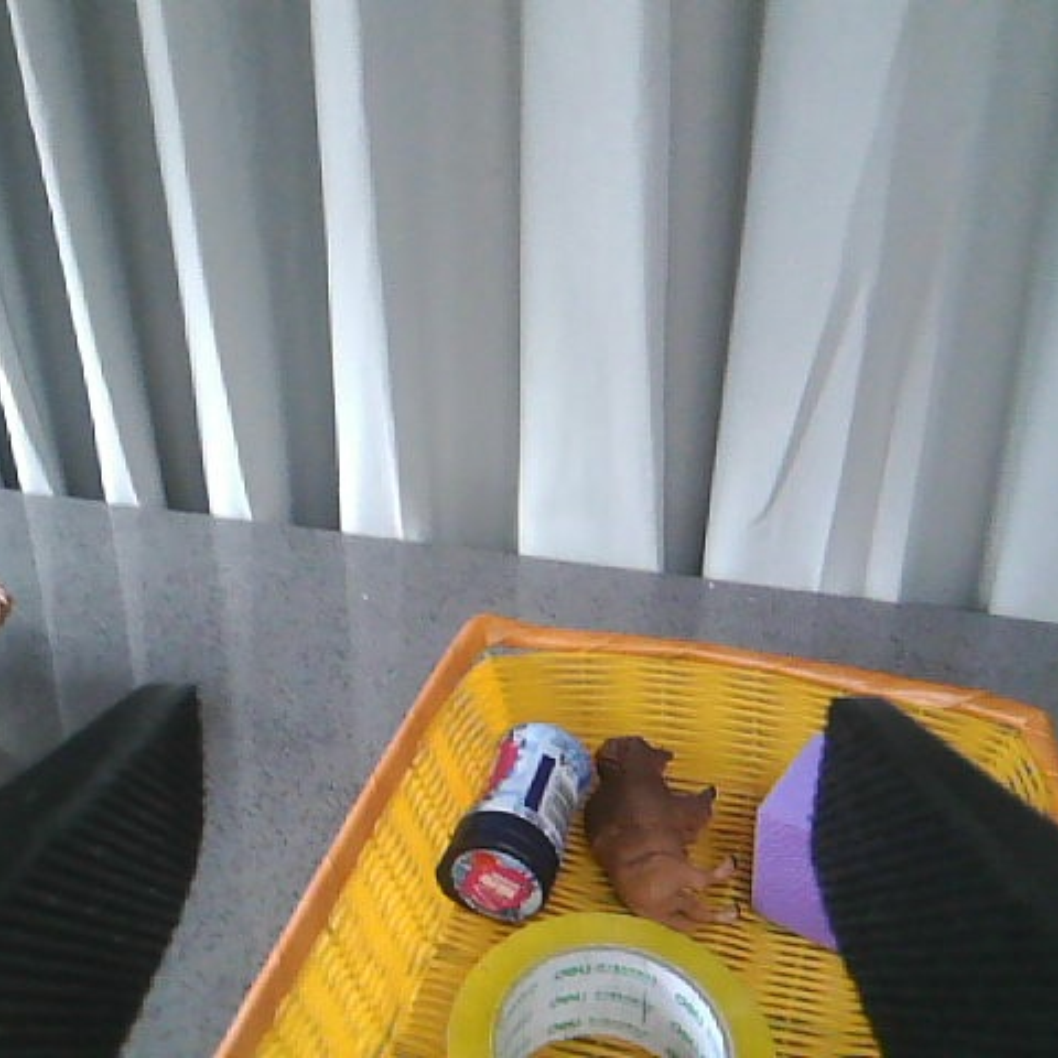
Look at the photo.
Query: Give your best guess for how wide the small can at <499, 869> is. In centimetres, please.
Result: 4.1 cm
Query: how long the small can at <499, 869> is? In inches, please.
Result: 3.3 in.
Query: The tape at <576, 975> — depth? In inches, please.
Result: Looks like 16.1 in.
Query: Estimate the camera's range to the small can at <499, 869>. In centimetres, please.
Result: The depth is 44.9 cm.
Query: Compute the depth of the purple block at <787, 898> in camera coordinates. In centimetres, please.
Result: It's roughly 45.4 cm from the lens.
